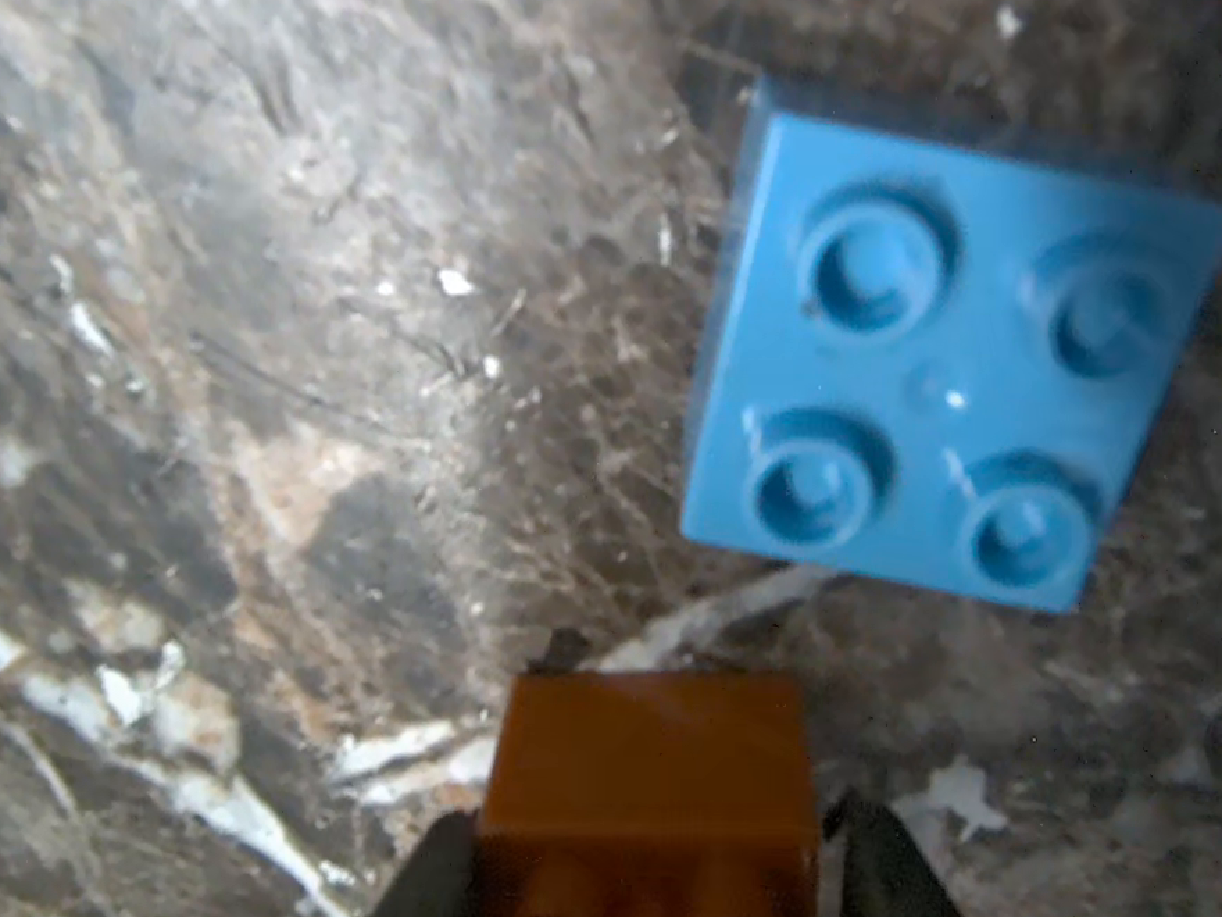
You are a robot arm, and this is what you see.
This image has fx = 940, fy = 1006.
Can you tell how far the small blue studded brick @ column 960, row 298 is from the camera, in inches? 2.6 in
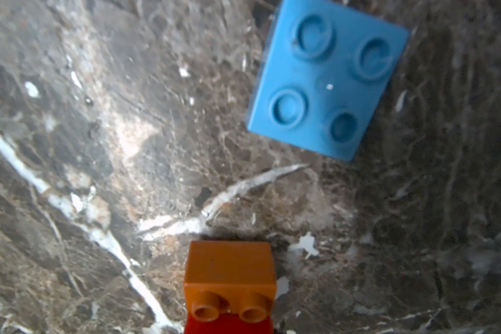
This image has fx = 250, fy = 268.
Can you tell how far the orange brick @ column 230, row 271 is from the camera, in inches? 3.5 in
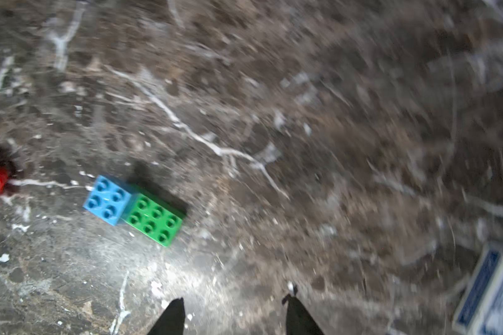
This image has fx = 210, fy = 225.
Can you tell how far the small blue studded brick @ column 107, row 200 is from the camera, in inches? 7.4 in
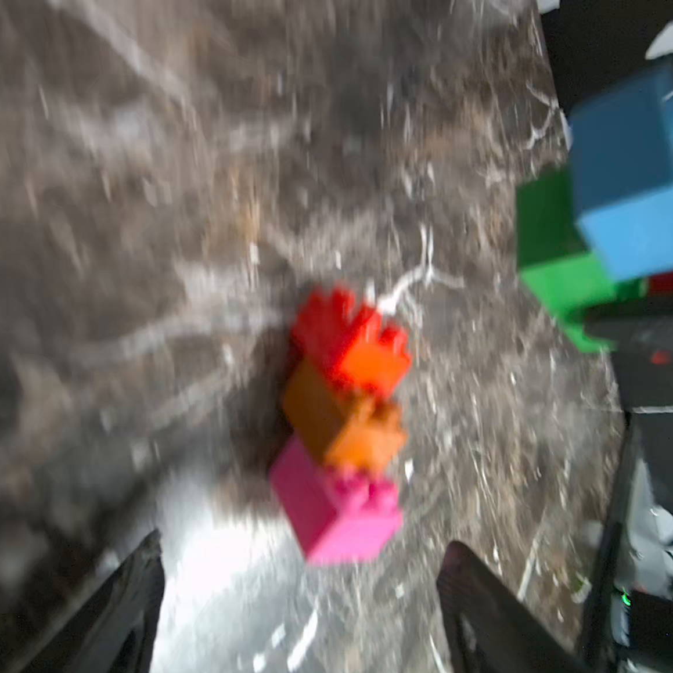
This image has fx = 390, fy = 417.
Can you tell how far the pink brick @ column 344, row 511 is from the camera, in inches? 4.5 in
